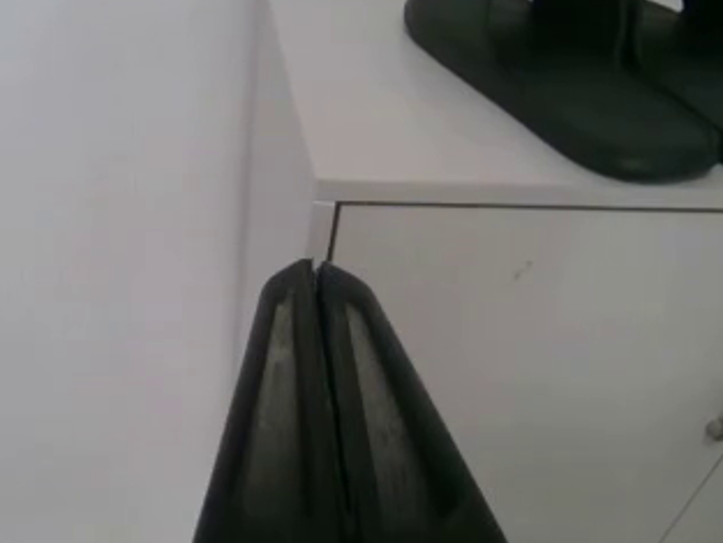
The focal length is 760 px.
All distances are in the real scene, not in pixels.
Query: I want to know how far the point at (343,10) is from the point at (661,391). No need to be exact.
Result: 27 cm
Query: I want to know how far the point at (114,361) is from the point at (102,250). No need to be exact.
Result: 12 cm
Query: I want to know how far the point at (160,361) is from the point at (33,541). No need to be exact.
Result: 32 cm
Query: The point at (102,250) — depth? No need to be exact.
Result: 60 cm
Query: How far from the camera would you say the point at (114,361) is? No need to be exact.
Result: 66 cm
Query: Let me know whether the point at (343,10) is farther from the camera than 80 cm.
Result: No
